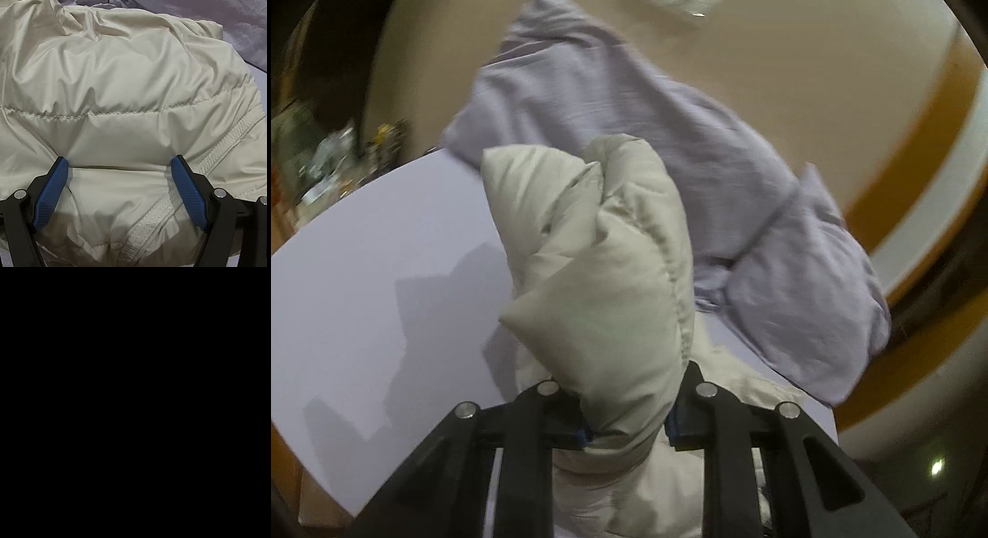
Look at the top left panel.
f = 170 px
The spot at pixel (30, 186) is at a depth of 76 mm.
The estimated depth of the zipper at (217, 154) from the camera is 116 mm.
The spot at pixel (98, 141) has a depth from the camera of 109 mm.
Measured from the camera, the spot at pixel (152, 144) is 112 mm away.
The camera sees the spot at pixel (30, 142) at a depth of 102 mm.
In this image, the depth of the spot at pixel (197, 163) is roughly 119 mm.
